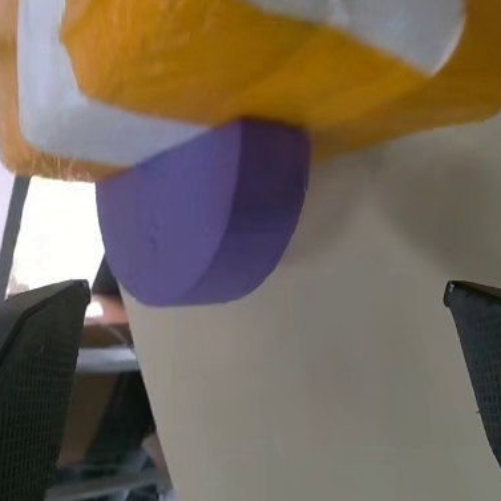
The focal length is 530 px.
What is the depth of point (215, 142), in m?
0.147
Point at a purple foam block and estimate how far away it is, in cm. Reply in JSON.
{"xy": [210, 192], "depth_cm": 15.1}
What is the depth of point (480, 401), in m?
0.090
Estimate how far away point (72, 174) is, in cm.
20.9
